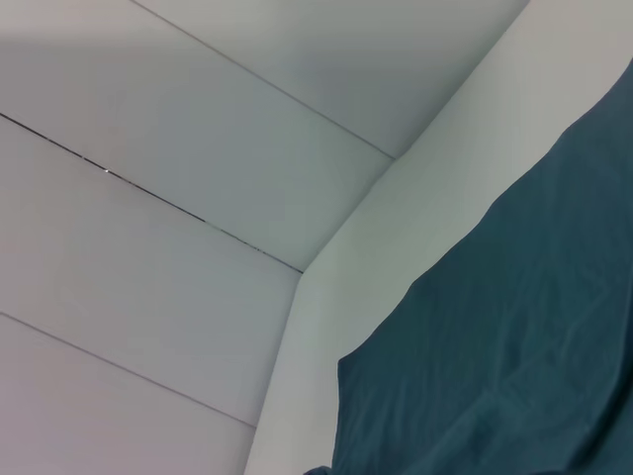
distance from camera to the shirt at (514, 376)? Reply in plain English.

The camera sees the shirt at (514, 376) at a depth of 47.3 cm.

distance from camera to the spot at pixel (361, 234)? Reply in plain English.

The camera sees the spot at pixel (361, 234) at a depth of 107.8 cm.

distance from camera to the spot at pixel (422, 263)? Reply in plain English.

The camera sees the spot at pixel (422, 263) at a depth of 75.6 cm.

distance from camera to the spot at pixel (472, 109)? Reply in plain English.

The camera sees the spot at pixel (472, 109) at a depth of 86.6 cm.

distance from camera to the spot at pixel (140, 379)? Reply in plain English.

The camera sees the spot at pixel (140, 379) at a depth of 106.1 cm.

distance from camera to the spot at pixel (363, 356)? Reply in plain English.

The camera sees the spot at pixel (363, 356) at a depth of 78.1 cm.

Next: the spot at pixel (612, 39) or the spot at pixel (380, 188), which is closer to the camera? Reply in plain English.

For the spot at pixel (612, 39) versus the spot at pixel (380, 188), closer to the camera is the spot at pixel (612, 39).

